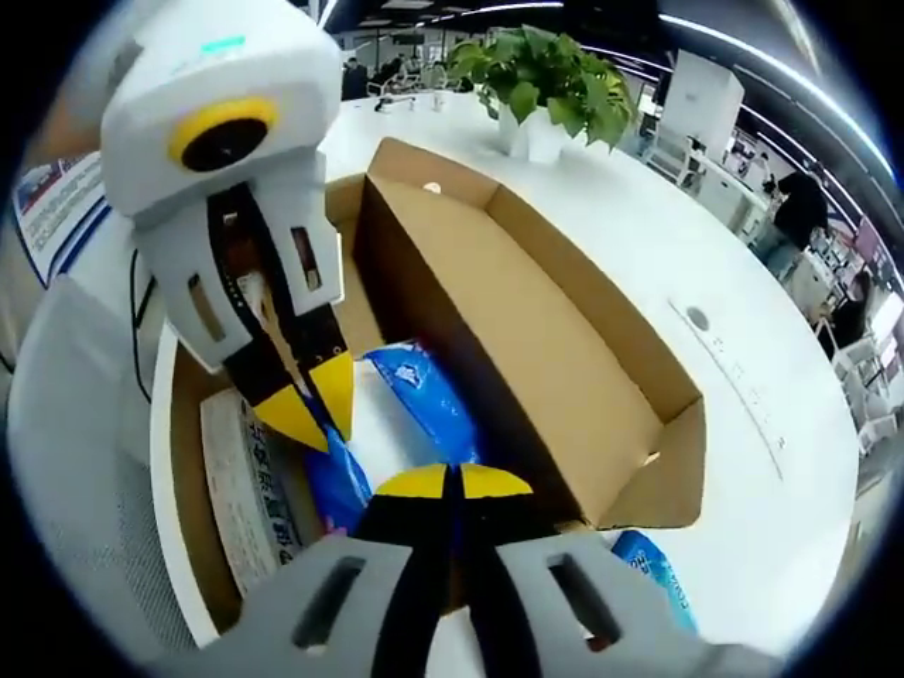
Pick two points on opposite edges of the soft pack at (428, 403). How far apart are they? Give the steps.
Real size ≈ 2.5 cm
Opposite edges: (411, 416), (452, 386)
Size in pixels = √((452 - 411)² + (416 - 386)²) = 51 px
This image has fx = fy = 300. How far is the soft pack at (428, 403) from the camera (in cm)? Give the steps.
Depth = focal length × real size / size in pixels = 300 × 2.5 / 51 = 14.7 cm
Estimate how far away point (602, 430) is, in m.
0.128
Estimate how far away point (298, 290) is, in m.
0.104
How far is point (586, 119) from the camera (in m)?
0.395
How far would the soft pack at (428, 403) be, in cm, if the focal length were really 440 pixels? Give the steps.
Depth = focal length × real size / size in pixels = 440 × 2.5 / 51 = 21.6 cm
